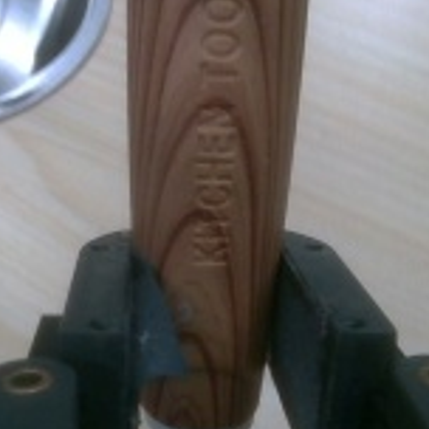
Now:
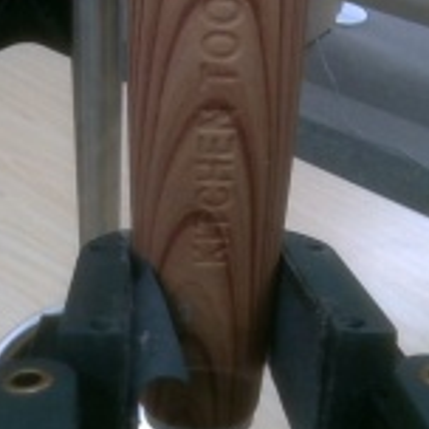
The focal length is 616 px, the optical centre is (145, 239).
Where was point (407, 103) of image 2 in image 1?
out of view
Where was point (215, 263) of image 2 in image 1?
moved
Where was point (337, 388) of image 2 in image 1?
on the gripper
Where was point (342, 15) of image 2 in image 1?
out of view
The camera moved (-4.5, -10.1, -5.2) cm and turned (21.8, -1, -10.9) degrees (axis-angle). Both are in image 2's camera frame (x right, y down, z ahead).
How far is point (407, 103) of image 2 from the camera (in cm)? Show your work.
Same point in image 1: out of view, so can't triangulate
Depth ≈ 186.5 cm
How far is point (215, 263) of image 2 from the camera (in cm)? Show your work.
Same point in image 1: it moved, so can't triangulate
Depth ≈ 9.1 cm
